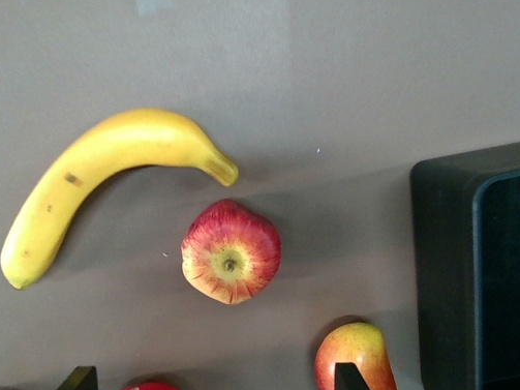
Question: Image-space vertical direction needed to move the banana located at x=143, y=137 onto the small red apple located at x=355, y=341: up or down? Return JSON.
Answer: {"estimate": "down"}

Question: Could you check whether the gripper is right or left of the small red apple located at x=355, y=341 in this image? Return JSON.
Answer: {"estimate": "left"}

Question: Which way must the banana located at x=143, y=137 move to reach the small red apple located at x=355, y=341, left or right? Return JSON.
Answer: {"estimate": "right"}

